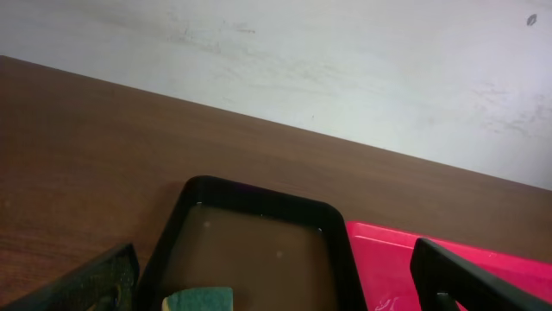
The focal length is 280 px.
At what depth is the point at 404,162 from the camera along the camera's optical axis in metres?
0.640

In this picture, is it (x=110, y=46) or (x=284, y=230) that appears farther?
(x=110, y=46)

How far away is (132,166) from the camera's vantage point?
37.3 centimetres

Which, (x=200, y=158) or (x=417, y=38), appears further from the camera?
(x=417, y=38)

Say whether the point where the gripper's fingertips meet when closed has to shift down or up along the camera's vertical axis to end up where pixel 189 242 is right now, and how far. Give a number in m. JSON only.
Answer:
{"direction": "down", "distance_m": 0.056}

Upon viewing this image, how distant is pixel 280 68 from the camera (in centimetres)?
57.3

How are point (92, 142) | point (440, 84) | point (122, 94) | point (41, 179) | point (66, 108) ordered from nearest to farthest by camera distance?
1. point (41, 179)
2. point (92, 142)
3. point (66, 108)
4. point (122, 94)
5. point (440, 84)

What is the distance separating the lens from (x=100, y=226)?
0.919 feet

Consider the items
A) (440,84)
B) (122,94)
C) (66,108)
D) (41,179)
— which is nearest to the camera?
(41,179)

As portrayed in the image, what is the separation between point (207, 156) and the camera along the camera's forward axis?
0.442 meters

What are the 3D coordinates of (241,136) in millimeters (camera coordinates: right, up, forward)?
(-65, 36, 528)

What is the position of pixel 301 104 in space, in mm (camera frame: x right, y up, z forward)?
(55, 112, 615)

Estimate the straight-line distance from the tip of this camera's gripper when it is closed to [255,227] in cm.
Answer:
24.5

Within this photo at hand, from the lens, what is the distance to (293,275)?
0.291 m

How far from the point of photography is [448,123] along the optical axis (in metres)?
0.644

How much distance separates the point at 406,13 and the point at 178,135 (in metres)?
0.478

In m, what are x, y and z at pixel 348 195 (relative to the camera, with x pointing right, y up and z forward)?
(0.117, -0.065, 0.457)

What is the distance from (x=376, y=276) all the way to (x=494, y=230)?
12.56 inches

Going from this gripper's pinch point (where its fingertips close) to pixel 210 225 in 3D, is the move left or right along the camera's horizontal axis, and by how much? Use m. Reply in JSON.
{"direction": "left", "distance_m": 0.074}

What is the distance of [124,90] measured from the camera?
565 millimetres

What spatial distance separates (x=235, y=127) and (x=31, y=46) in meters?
0.428

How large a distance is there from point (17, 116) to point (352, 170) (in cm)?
54.1

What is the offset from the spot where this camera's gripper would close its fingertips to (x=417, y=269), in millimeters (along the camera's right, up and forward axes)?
(48, -4, -3)

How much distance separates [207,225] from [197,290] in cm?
10.4

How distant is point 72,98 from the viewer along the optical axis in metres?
0.481

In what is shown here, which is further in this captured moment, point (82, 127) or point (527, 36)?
point (527, 36)

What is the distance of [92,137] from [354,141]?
0.521 m
